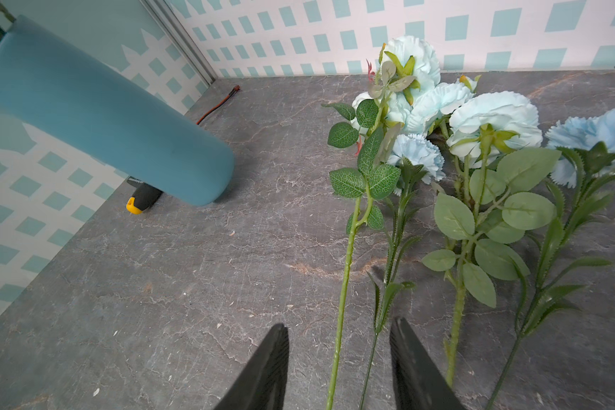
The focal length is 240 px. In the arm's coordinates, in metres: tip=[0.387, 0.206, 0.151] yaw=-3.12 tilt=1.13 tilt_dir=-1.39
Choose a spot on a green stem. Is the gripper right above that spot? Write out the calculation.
Green stem: at (374, 332)
Spot straight below the gripper: (387, 372)
Offset right in the image ~ -0.004 m
Offset up in the image ~ 0.025 m
Image right, in the arm's axes = (cos(yaw), sin(yaw)) = (cos(-3.12), sin(-3.12)) = (-1.000, -0.022)
Image up, in the arm's axes = (-sin(yaw), cos(yaw)) = (0.022, -1.000)
Move = offset right * image right + offset up * image up = -0.004 * (-1.000, -0.022) + 0.025 * (0.022, -1.000) = (0.005, -0.025) m
Goal = tip + move = (0.387, 0.206) + (0.005, -0.025) = (0.392, 0.181) m
Distance to move = sqrt(0.005**2 + (-0.025)**2) = 0.025 m
Lined up (within 0.02 m)? 0.025 >= 0.02, so no
